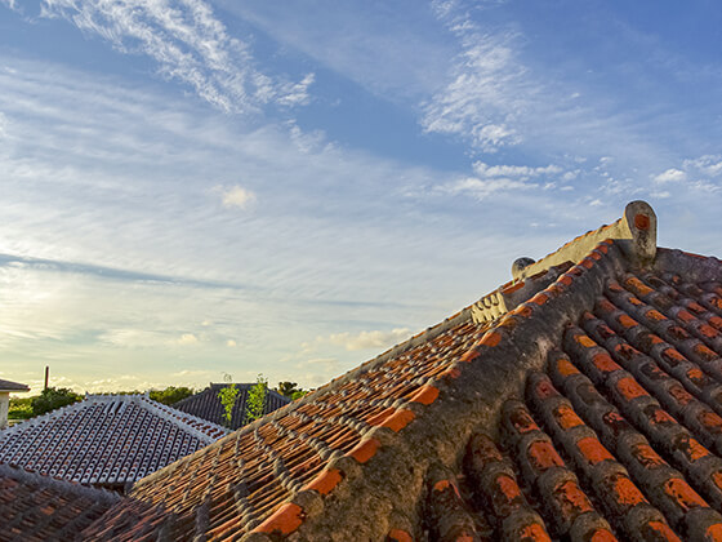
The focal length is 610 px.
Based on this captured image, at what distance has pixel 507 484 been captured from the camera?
346cm

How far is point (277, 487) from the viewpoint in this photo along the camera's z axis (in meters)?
4.24

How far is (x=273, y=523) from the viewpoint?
3082 mm

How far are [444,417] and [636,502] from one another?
1.14 meters

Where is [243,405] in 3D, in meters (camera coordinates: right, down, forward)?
(-7.92, 9.05, 41.31)

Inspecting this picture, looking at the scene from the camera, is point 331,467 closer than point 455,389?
Yes

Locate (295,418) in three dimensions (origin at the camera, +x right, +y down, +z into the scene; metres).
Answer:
(-0.80, 1.81, 7.53)

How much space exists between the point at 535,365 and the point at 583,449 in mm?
907

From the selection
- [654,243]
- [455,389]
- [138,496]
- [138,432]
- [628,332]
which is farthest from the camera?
[138,432]

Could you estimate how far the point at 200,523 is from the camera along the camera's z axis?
4.66 meters

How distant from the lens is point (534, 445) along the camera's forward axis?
3.75 metres

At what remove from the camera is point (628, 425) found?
3955 mm

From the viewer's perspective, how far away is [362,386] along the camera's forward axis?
6906mm

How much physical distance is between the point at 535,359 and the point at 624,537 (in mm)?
1529

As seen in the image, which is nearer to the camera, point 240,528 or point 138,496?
point 240,528

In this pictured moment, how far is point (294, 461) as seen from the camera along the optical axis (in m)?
4.73

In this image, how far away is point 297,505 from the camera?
3138 mm

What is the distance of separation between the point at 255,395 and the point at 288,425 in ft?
112

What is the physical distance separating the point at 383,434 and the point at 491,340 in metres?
1.36

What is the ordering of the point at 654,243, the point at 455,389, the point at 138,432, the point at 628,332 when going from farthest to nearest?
1. the point at 138,432
2. the point at 654,243
3. the point at 628,332
4. the point at 455,389

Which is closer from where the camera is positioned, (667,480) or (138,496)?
(667,480)

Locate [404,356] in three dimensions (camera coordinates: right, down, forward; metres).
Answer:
(0.53, 1.05, 7.54)

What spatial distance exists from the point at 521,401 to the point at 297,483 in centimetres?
160
